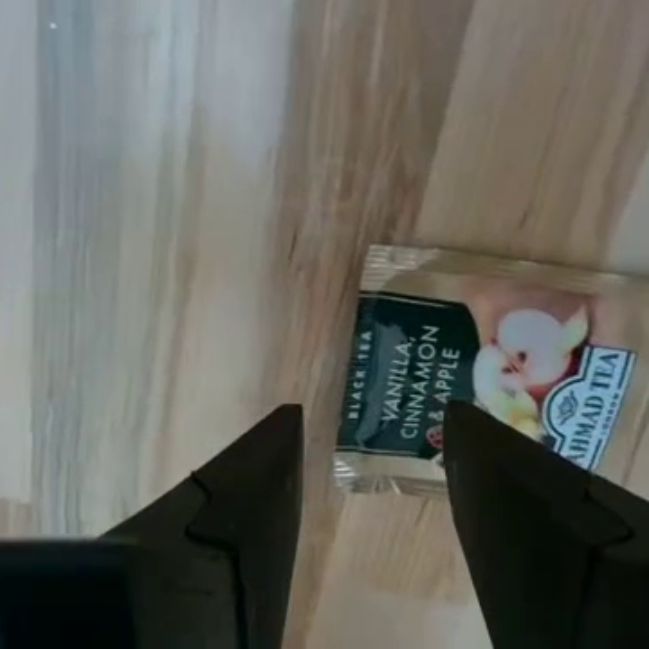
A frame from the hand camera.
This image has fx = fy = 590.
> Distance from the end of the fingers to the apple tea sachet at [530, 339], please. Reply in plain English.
Close to 50 millimeters.
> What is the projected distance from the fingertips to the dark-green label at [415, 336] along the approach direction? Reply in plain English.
Something like 32 millimeters.
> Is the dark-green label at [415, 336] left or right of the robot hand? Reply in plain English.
Right.
